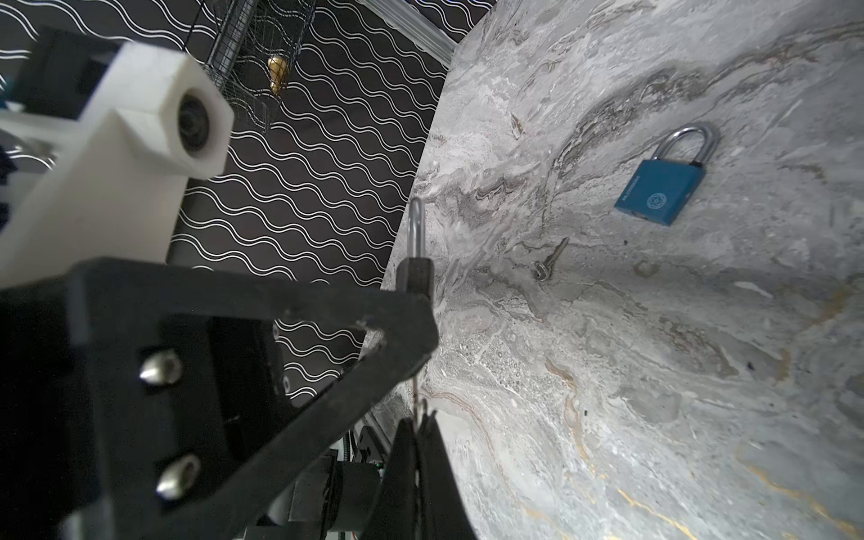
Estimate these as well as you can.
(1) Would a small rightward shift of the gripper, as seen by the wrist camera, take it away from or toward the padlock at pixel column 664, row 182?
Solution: toward
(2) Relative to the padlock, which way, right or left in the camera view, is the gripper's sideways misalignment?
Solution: left
